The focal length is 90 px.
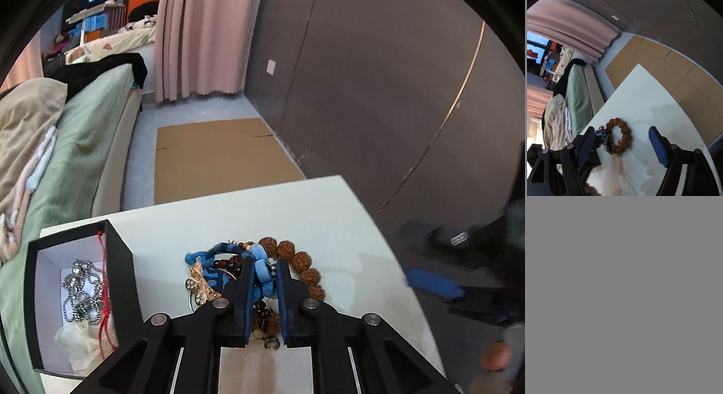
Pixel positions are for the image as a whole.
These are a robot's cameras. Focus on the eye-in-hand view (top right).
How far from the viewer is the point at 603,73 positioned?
1.239 metres

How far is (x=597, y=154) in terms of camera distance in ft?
0.800

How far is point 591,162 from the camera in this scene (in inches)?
8.09

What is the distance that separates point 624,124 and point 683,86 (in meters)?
0.500

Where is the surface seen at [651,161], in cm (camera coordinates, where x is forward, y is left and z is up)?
(13.7, -5.1, -11.6)

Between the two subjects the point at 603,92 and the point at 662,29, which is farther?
the point at 603,92

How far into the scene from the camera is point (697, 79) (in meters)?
0.442

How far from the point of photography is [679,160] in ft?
0.169

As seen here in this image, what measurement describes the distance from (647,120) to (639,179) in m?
0.128

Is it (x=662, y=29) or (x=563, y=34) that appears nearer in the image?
(x=662, y=29)

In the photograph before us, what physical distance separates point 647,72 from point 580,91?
667mm

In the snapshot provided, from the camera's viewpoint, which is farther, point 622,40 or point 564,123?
point 622,40

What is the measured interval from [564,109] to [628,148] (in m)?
0.610

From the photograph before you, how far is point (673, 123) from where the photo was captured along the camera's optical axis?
0.437 ft

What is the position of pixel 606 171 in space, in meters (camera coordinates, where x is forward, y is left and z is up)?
(0.198, 0.048, -0.206)

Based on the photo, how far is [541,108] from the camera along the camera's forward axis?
4.774 feet

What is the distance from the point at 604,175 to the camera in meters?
0.197

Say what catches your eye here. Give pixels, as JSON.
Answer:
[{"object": "blue bracelet", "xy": [601, 132]}, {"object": "brown bracelet", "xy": [626, 135]}]
